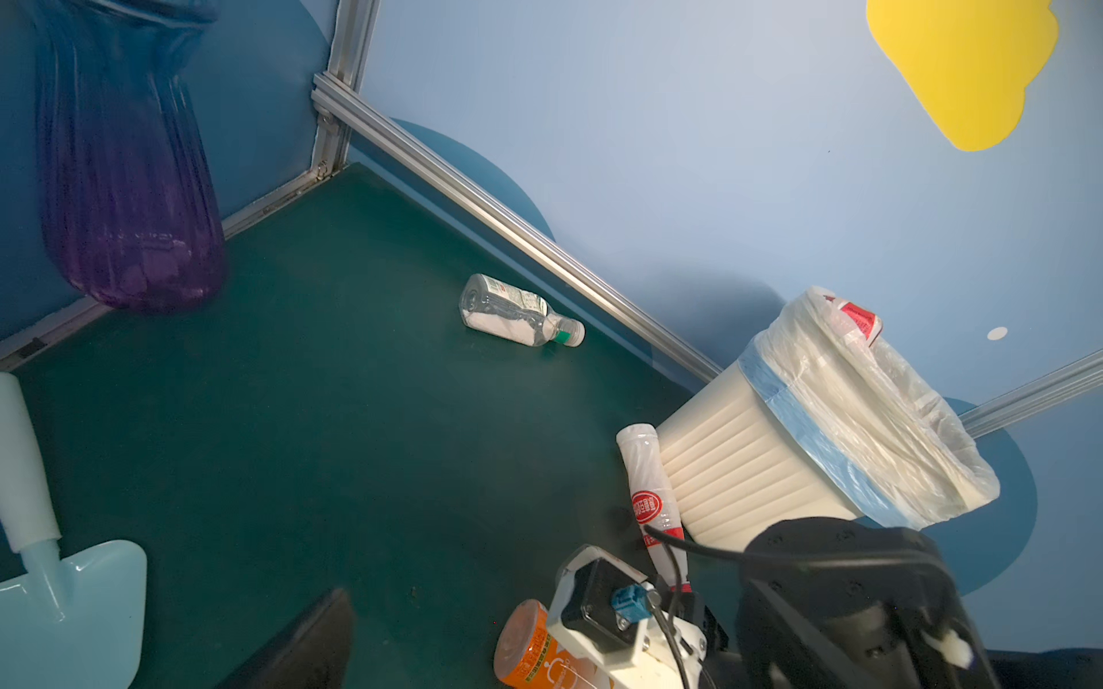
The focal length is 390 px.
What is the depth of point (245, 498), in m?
0.28
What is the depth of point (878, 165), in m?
0.52
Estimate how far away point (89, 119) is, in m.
0.23
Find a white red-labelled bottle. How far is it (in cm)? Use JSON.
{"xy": [648, 495], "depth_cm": 47.3}
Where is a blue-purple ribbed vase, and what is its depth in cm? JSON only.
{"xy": [119, 178], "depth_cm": 25.8}
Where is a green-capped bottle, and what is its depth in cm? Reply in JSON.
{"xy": [519, 310], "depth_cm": 52.0}
